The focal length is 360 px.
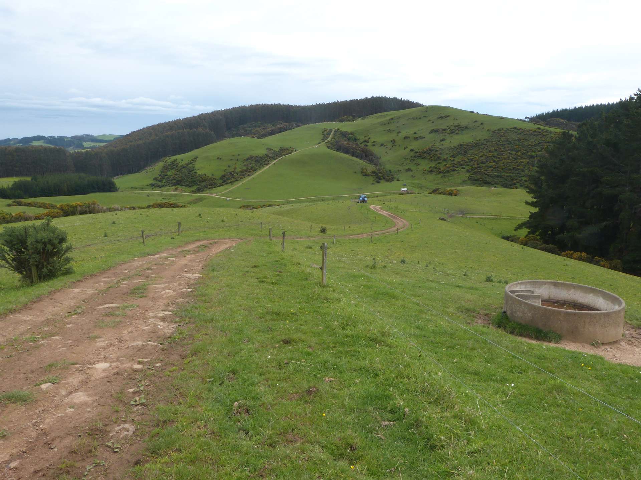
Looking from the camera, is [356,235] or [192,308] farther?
[356,235]

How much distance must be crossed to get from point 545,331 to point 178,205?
220 feet

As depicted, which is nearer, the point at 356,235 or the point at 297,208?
the point at 356,235

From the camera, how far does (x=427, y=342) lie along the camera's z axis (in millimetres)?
10344

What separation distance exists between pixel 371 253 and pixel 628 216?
106ft

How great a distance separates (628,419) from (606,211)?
51.7 meters

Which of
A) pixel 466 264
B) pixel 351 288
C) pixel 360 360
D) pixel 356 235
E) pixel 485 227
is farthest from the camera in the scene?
pixel 485 227

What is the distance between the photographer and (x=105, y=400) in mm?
6488

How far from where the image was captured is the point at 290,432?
18.9 ft

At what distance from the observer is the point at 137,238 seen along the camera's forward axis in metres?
28.8

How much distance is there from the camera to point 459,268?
2744 centimetres

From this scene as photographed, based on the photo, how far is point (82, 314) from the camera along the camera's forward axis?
10.8 m

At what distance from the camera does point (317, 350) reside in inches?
343

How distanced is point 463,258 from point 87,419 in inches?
1201

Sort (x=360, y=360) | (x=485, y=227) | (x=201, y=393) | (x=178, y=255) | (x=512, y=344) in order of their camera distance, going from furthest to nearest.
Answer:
(x=485, y=227) → (x=178, y=255) → (x=512, y=344) → (x=360, y=360) → (x=201, y=393)

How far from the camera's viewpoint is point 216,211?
144ft

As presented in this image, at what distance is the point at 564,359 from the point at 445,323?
3341 mm

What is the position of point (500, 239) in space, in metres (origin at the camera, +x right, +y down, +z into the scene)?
(22.26, -0.06, 44.50)

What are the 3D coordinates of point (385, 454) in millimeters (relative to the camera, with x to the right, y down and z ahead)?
(965, 3199, 5363)

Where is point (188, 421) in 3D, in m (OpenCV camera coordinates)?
(-2.17, 2.99, 5.93)

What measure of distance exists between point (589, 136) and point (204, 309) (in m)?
57.4

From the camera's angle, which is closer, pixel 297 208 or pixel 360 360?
pixel 360 360

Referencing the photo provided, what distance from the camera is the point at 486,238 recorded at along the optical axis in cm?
4203
